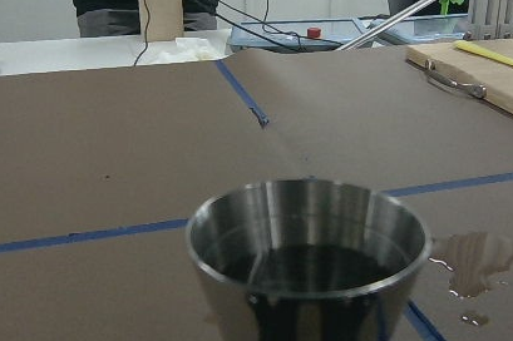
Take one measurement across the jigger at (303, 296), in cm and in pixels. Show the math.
Actual size ≈ 5.6 cm
Edge pixels: (206, 296), (407, 296)
Apparent size = 407 - 206 = 201 px
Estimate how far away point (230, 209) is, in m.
0.195
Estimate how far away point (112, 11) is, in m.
1.536
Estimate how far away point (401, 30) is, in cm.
126.1
